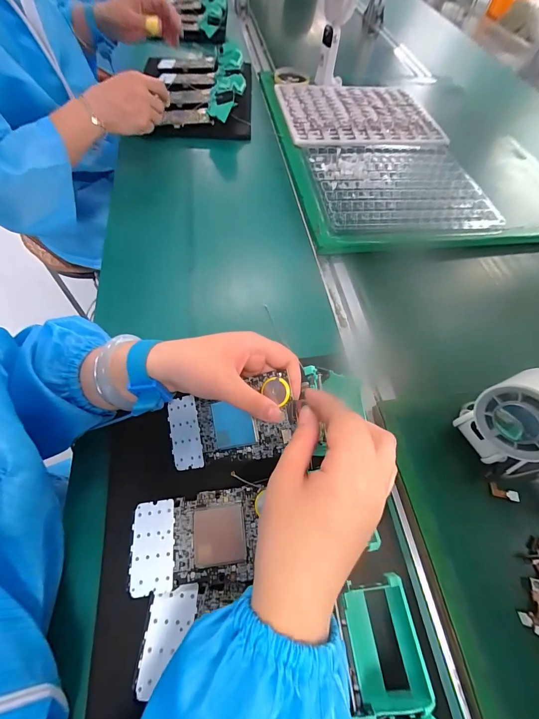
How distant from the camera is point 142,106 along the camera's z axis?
1.470 ft

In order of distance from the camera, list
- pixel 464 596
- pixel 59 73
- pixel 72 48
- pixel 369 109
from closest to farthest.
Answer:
pixel 464 596 → pixel 59 73 → pixel 72 48 → pixel 369 109

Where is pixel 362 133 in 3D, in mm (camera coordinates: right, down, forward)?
(192, -465, 626)

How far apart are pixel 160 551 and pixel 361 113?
0.856 metres

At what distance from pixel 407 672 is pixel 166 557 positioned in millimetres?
195

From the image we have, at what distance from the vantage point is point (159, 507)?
0.262 metres

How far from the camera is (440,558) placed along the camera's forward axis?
25.4cm

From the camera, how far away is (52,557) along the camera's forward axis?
0.217m

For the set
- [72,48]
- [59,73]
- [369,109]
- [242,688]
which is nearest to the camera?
[242,688]

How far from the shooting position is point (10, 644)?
17.2 cm

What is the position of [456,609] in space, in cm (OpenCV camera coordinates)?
(14.6, 19.6, 23.8)

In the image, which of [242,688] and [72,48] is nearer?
[242,688]

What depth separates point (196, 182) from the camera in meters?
0.648

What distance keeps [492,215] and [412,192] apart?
0.130m

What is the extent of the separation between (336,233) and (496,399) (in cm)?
31.5

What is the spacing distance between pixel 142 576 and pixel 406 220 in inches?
21.90

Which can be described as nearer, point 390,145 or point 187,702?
point 187,702

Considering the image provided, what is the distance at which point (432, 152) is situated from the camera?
58.7cm

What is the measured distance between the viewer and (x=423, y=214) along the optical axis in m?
0.487

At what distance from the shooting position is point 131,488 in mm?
370

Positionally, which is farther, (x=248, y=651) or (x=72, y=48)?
(x=72, y=48)

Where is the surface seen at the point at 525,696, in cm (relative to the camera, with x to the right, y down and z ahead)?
(18.1, 23.8, 21.5)

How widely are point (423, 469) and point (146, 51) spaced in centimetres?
123.9
